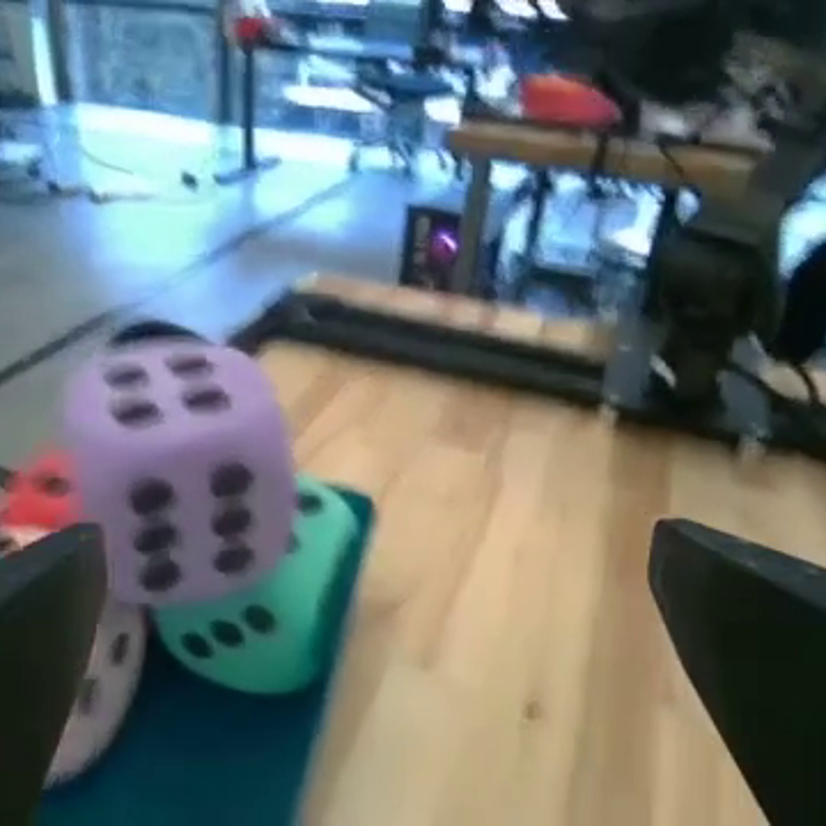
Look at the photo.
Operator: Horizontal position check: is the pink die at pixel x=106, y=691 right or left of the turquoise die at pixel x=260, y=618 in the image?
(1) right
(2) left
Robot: 2
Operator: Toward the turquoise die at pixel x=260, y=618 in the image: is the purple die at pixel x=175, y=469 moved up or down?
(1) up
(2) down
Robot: 2
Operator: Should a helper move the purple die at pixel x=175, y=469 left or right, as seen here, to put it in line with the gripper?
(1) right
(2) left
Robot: 1
